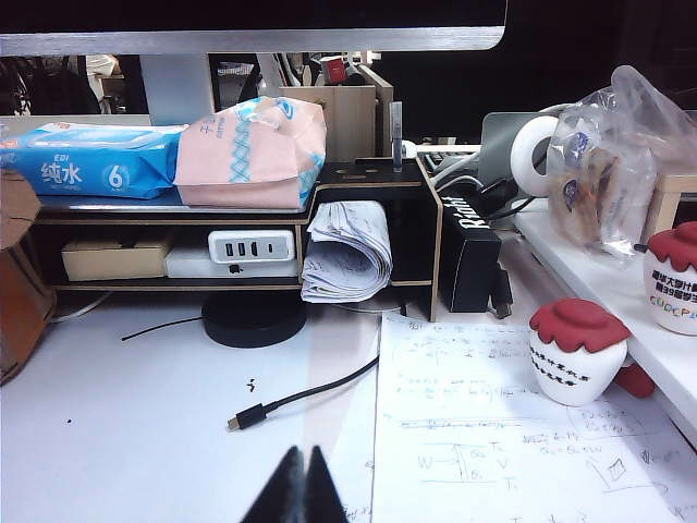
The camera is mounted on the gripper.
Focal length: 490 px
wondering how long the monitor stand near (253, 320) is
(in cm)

9.4cm

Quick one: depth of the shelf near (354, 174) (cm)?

55.5cm

